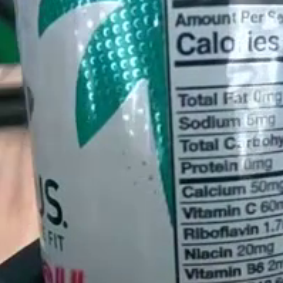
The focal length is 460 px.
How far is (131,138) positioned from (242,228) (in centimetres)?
2.0

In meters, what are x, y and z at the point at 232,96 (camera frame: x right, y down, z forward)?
(0.013, -0.006, 0.064)

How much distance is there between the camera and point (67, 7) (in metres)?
0.067

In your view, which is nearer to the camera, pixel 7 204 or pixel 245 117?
pixel 245 117

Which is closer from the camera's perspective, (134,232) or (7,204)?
(134,232)

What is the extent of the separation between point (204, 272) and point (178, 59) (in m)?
0.030

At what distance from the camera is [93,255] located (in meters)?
0.069

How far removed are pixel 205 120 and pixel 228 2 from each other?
0.016 metres

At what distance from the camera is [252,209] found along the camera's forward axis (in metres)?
0.065

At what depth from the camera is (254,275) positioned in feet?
0.216

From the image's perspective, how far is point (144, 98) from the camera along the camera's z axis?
0.065m

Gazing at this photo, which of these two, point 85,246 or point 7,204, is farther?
point 7,204

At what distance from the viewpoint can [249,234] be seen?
6.5 cm

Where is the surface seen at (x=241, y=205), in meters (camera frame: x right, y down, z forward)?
(0.014, 0.009, 0.065)

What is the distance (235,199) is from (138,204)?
14 millimetres

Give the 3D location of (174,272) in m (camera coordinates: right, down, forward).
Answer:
(0.005, 0.019, 0.065)

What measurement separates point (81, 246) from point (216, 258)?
2.1 centimetres

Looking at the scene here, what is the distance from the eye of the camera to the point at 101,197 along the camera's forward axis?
0.222ft

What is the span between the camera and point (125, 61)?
0.065 m

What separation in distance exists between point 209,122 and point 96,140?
0.64 inches

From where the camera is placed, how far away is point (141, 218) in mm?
66
